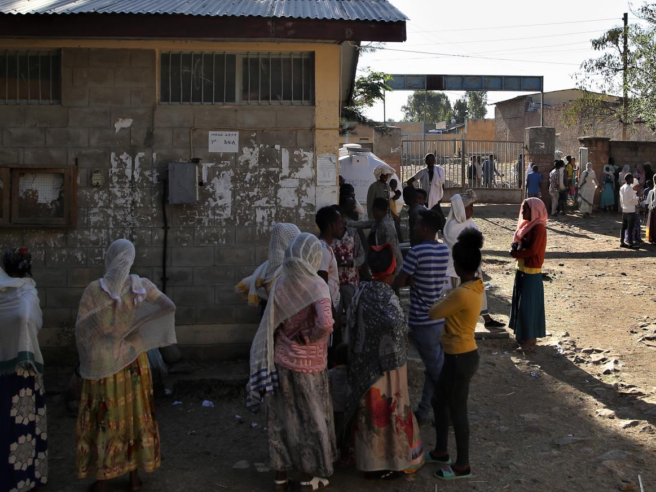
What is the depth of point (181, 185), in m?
6.344
